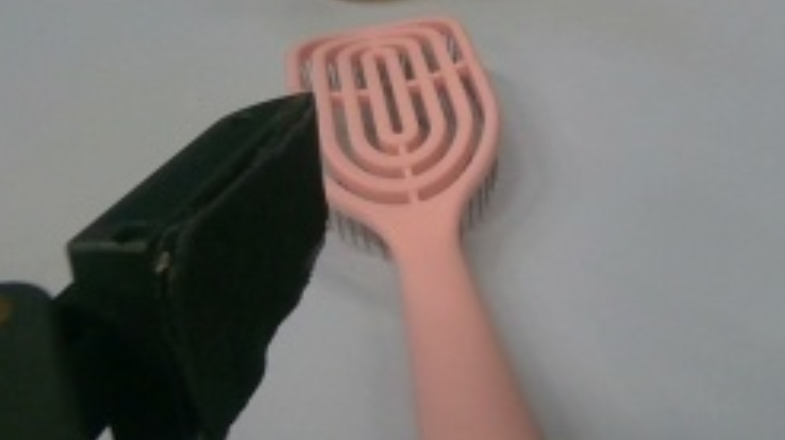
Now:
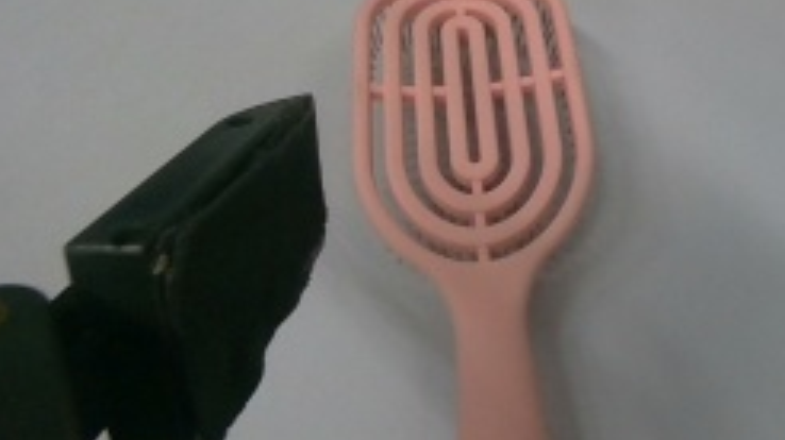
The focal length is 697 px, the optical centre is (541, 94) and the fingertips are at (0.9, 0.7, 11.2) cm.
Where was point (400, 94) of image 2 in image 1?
[329, 97]
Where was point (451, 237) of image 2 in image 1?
[384, 187]
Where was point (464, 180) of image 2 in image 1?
[390, 146]
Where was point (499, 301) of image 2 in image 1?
[433, 234]
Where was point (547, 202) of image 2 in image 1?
[462, 153]
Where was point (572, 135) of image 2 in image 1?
[480, 107]
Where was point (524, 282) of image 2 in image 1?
[452, 215]
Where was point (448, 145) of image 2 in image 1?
[374, 124]
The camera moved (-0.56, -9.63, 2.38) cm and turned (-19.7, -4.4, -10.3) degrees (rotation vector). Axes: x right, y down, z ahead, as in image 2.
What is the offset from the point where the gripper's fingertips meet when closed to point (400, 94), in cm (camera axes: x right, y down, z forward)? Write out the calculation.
Same point in image 1: (329, 97)
Lens distortion: small
Without the rotation = (329, 97) rotated by (19.7, 4.4, 10.3) degrees = (399, -185)
Shift in y = -185 − 94 = -279 px
Pixels from centre = -185 − 94 = -279 px
Depth = (focal length × move down − pixels from centre × move ahead) / shift = (697 × (-9.63) − (-279) × 2.38) / (-279) = (-6712.11 − (-664.02)) / (-279) = -6048.09 / (-279) = 21.7 cm
Right of the camera = (x − centre x) × depth / focal length = (400 − 541) × 21.7 / 697 = -4.4 cm
Down from the camera = (y − centre y) × depth / focal length = (94 − 94) × 21.7 / 697 = 0.0 cm
From the fingertips = (right, down, depth) − fingertips = (-4.4, 0.0, 21.7) − (0.9, 0.7, 11.2) = (-5.3, -0.7, 10.5) cm
Between the fingers? no
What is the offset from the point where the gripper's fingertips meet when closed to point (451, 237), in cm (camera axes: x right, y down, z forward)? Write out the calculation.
Same point in image 1: (384, 187)
Lens distortion: small
Without the rotation = (384, 187) rotated by (19.7, 4.4, 10.3) degrees = (445, -79)
Shift in y = -79 − 237 = -316 px
Pixels from centre = -79 − 94 = -173 px
Depth = (focal length × move down − pixels from centre × move ahead) / shift = (697 × (-9.63) − (-173) × 2.38) / (-316) = (-6712.11 − (-411.74)) / (-316) = -6300.37 / (-316) = 19.9 cm
Right of the camera = (x − centre x) × depth / focal length = (451 − 541) × 19.9 / 697 = -2.6 cm
Down from the camera = (y − centre y) × depth / focal length = (237 − 94) × 19.9 / 697 = 4.1 cm
From the fingertips = (right, down, depth) − fingertips = (-2.6, 4.1, 19.9) − (0.9, 0.7, 11.2) = (-3.5, 3.4, 8.7) cm
Between the fingers? no
